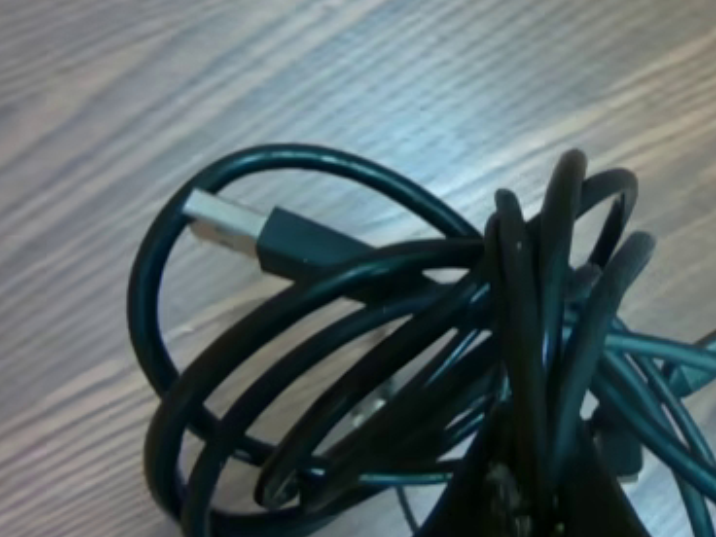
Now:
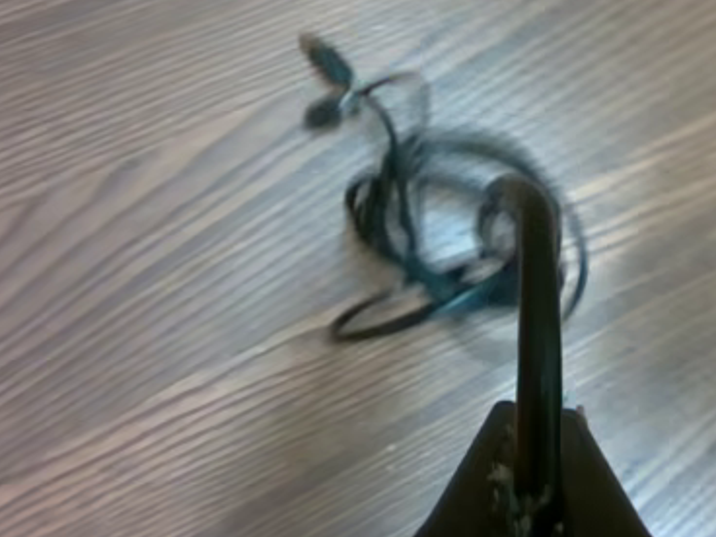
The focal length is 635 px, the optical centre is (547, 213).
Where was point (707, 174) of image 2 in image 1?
[697, 106]
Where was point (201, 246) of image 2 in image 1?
[105, 207]
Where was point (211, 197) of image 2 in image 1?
[113, 148]
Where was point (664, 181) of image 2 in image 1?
[650, 116]
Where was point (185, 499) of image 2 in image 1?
[103, 511]
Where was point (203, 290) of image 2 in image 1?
[110, 261]
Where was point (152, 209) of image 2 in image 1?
[39, 164]
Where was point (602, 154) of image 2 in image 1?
[579, 86]
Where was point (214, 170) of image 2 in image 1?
[116, 115]
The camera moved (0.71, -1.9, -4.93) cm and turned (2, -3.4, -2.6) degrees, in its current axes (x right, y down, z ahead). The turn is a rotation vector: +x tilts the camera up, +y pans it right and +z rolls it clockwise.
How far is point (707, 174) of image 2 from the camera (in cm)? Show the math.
In image 1: (697, 106)
Lens distortion: small
Corrected for the turn = (697, 106) rotated by (-2, 3.4, 2.6) degrees = (741, 135)
Shift in y = 135 - 174 = -39 px
Pixels from centre = 135 - 213 = -78 px
Depth = (focal length × move down - pixels from centre × move ahead) / shift = (635 × (-1.9) - (-78) × (-4.93)) / (-39) = (-1206.5 - 384.54) / (-39) = -1591.04 / (-39) = 40.8 cm
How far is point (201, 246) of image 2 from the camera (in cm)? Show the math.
In image 1: (105, 207)
Lens distortion: small
Corrected for the turn = (105, 207) rotated by (-2, 3.4, 2.6) degrees = (159, 211)
Shift in x = 159 - 201 = -42 px
Pixels from centre = 159 - 547 = -388 px
Depth = (focal length × move right - pixels from centre × move ahead) / shift = (635 × 0.71 - (-388) × (-4.93)) / (-42) = (450.85 - 1912.84) / (-42) = -1461.99 / (-42) = 34.8 cm
